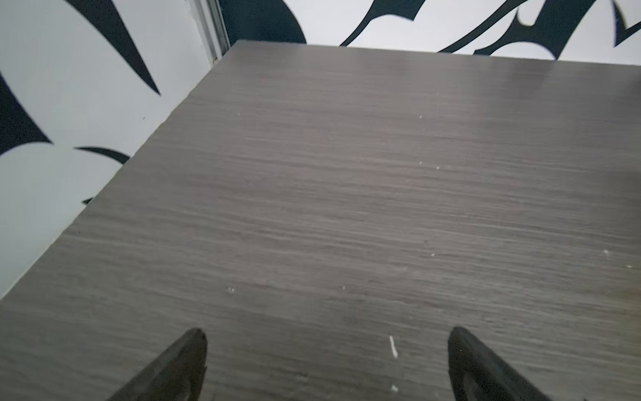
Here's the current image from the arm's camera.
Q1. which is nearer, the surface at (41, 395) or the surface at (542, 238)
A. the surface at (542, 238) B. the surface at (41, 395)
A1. B

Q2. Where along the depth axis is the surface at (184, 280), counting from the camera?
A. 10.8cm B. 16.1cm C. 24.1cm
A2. B

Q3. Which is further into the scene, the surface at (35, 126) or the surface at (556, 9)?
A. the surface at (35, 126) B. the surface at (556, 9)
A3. B

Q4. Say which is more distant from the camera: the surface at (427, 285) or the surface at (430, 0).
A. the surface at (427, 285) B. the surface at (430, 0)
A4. B

